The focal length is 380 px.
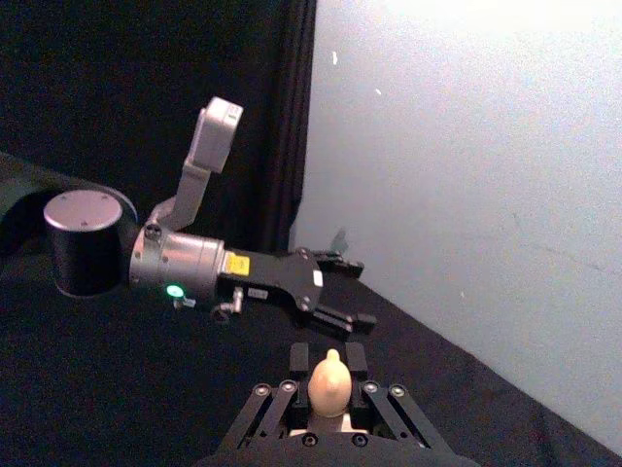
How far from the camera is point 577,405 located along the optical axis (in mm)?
427

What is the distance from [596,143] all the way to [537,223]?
0.349 feet

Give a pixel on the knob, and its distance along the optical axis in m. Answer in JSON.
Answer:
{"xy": [329, 384], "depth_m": 0.132}

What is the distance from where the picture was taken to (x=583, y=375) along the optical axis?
1.386ft

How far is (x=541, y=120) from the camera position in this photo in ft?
1.522

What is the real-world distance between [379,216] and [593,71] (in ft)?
1.285

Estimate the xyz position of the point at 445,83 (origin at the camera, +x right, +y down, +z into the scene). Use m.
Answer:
(0.213, -0.235, 0.594)

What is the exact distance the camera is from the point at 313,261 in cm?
39.0

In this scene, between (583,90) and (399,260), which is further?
(399,260)

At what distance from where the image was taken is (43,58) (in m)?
0.730

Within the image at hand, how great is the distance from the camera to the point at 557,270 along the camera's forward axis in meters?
0.448

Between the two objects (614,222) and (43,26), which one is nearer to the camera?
(614,222)

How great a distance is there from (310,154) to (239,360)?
63.1 cm

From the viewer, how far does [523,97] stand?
0.485 m

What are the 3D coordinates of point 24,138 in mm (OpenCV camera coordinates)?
(-562, -188, 750)

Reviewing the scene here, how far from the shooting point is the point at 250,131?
969 mm

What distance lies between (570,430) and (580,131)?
1.073 feet

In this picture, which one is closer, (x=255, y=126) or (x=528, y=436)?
(x=528, y=436)
